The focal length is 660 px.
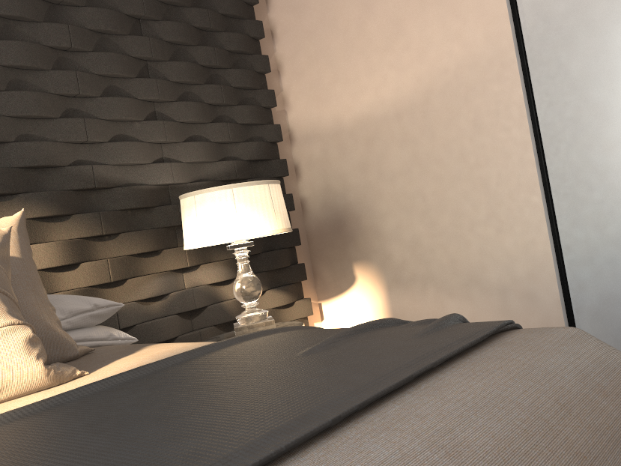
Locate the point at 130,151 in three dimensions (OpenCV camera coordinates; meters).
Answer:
(-0.79, -0.36, 2.99)

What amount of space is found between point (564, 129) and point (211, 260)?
1.79 m

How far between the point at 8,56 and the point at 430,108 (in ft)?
6.15

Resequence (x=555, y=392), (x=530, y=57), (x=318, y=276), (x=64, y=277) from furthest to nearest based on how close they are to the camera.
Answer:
(x=318, y=276) > (x=530, y=57) > (x=64, y=277) > (x=555, y=392)

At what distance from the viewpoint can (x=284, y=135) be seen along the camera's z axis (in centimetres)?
390

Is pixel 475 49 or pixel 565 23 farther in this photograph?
pixel 475 49

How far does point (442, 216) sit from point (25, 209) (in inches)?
74.0

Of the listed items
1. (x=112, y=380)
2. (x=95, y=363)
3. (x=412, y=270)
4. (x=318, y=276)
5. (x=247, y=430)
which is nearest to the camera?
(x=247, y=430)

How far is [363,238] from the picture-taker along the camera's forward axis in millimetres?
3658

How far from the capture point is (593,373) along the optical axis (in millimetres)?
1140

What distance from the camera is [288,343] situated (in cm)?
141

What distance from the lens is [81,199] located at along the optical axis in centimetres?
283

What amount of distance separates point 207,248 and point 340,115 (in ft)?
3.47

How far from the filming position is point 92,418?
1.05 m

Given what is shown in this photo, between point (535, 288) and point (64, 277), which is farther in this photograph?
point (535, 288)

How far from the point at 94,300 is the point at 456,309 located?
1795 mm

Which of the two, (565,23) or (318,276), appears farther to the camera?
(318,276)

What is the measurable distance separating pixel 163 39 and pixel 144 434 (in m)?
2.66

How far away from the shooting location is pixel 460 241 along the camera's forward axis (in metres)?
3.26

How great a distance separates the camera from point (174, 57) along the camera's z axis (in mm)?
3290

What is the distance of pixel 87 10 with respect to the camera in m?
2.94

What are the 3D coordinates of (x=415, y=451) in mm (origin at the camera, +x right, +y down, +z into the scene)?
(128, 267, 807)

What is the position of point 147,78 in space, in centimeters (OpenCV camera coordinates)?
(-75, -72, 312)
